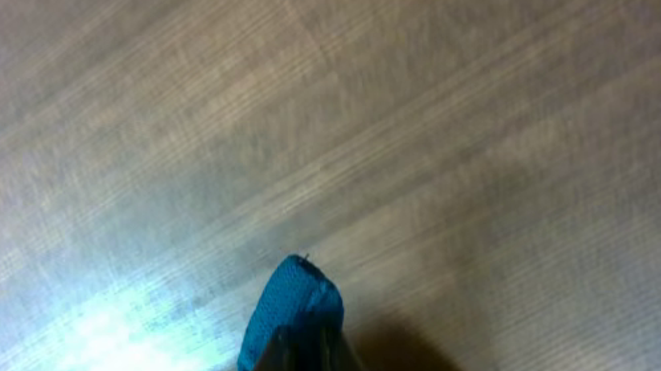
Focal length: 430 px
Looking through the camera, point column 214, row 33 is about 17.8 cm away.
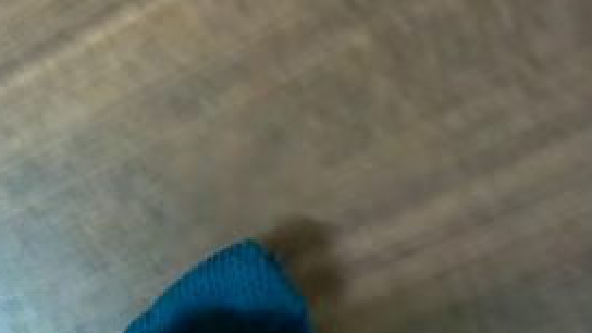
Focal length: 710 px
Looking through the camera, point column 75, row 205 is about 10.5 cm away.
